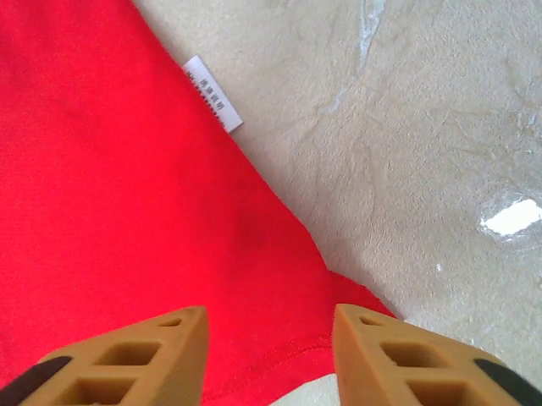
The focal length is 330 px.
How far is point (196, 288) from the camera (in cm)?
13.9
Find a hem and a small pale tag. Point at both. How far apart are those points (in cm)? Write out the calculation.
Hem: at (279, 354), depth ≈ 13.3 cm
Small pale tag: at (214, 93), depth ≈ 12.4 cm
Gap in the image plane ≈ 10.5 cm
Depth gap = 13.3 − 12.4 = 0.9 cm
Distance = √(gap in the image plane² + depth gap²) = √(10.5² + 0.9²) = 10.5 cm
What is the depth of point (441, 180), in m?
0.108
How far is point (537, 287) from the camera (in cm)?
10.7
